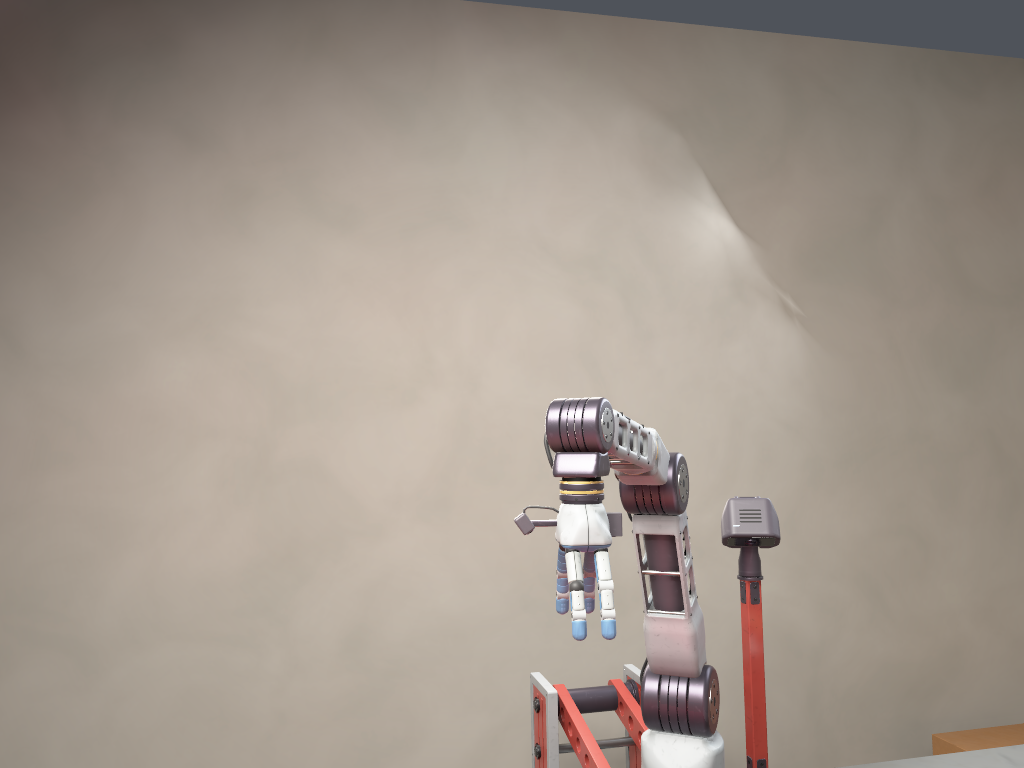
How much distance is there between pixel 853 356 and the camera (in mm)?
2683

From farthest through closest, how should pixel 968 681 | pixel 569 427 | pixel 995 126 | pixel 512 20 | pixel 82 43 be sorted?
pixel 995 126
pixel 968 681
pixel 512 20
pixel 82 43
pixel 569 427

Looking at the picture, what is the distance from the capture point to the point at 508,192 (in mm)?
2456

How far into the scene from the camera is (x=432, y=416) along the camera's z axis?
2.356 m

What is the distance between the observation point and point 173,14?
7.459 feet

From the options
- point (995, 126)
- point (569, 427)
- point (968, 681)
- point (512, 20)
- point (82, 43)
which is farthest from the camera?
point (995, 126)

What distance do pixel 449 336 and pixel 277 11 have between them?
1.054 m

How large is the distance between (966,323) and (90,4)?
113.85 inches

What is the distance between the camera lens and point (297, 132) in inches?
91.63

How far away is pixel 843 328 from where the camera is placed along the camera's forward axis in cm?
268.2

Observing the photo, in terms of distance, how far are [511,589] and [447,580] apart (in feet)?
0.627

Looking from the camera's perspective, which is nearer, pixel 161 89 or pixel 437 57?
pixel 161 89

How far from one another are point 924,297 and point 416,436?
178.2cm

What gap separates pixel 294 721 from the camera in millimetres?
2212

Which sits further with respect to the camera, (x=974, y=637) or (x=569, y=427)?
(x=974, y=637)

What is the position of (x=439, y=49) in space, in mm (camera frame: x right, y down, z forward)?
(-217, -1003, 2440)

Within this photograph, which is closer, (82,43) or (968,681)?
(82,43)

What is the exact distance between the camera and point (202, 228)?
2.250 metres

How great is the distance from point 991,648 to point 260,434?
2462 millimetres

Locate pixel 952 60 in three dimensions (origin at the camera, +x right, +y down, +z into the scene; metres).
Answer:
(1.546, -1.135, 2.857)

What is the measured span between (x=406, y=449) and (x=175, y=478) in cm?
62.3

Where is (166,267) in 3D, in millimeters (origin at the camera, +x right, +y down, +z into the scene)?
(-943, -318, 2222)

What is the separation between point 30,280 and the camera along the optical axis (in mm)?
2143
